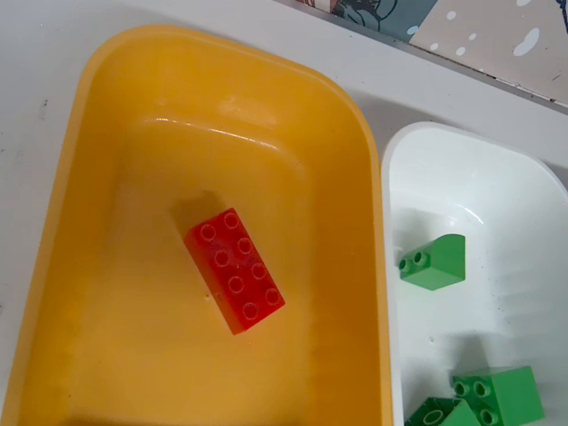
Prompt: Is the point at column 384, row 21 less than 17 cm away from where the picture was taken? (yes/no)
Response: No.

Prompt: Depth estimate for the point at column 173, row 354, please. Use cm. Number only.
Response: 21.5

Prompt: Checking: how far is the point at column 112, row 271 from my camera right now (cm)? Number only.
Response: 21.8

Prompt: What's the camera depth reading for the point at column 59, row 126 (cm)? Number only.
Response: 23.9

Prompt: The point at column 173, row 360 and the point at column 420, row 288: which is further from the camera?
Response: point at column 420, row 288

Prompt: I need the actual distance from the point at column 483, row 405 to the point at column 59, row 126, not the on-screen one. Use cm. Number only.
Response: 31.6

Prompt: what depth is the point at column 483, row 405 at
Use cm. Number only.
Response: 25.8

